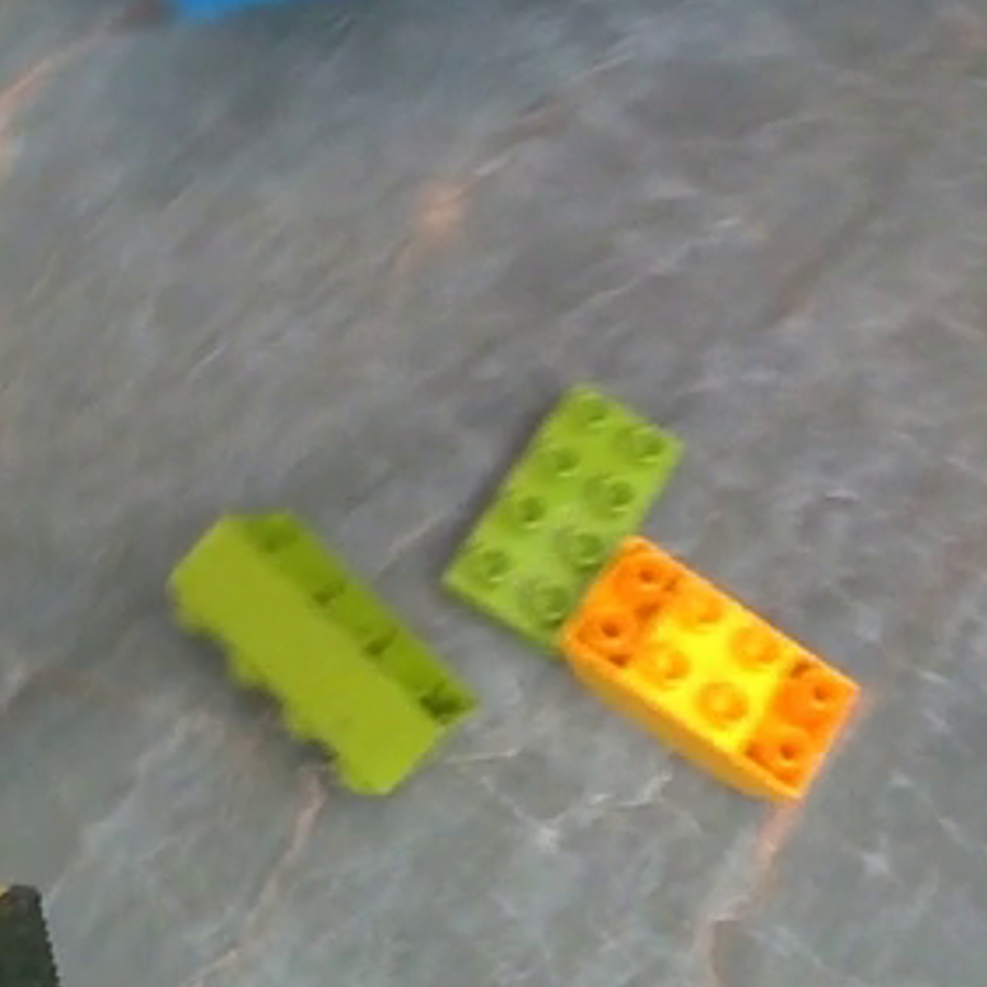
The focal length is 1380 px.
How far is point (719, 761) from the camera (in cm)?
31.2
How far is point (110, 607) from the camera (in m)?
0.30
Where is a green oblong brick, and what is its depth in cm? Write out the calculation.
Location: (320, 649)
Edges: (203, 534), (426, 757)
Apparent span = √((426 − 203)² + (757 − 534)²) = 315 px
Actual span ≈ 6.5 cm
Distance = focal length × actual span ÷ apparent span = 1380 × 6.5 ÷ 315 = 28.5 cm
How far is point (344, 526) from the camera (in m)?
0.33
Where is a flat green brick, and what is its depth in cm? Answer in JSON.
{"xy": [565, 516], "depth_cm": 33.1}
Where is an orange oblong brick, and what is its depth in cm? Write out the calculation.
Location: (712, 666)
Edges: (588, 589), (825, 755)
Apparent span = √((825 − 588)² + (755 − 589)²) = 289 px
Actual span ≈ 6.6 cm
Distance = focal length × actual span ÷ apparent span = 1380 × 6.6 ÷ 289 = 31.5 cm
